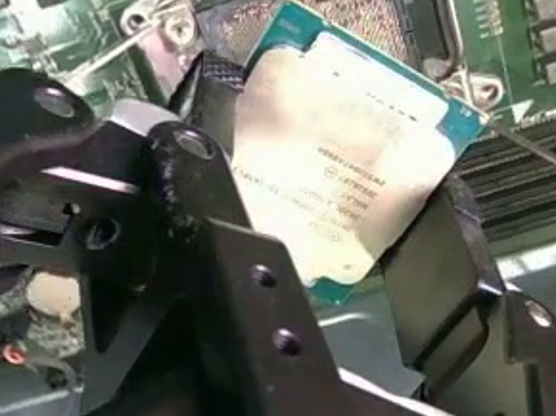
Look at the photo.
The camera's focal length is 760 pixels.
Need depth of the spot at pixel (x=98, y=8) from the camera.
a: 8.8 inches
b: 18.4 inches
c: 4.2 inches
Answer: a
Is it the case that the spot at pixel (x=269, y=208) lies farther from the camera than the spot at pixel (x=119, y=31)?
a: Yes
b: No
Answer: b
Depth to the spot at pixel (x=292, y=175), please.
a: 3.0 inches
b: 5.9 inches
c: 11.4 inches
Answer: b
